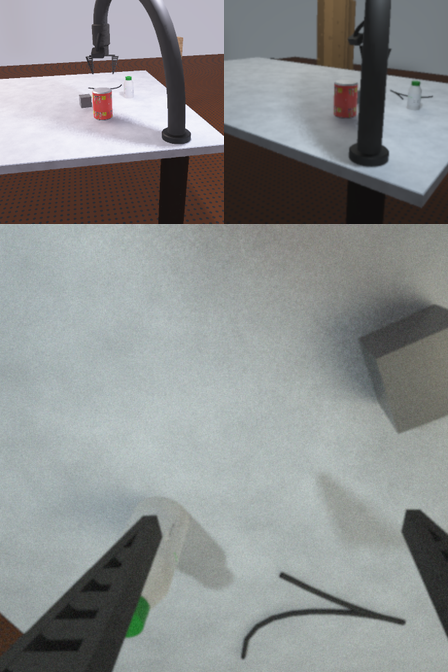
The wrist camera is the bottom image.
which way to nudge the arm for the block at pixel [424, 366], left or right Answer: right
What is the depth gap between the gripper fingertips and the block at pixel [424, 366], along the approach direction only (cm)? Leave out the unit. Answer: 9.0
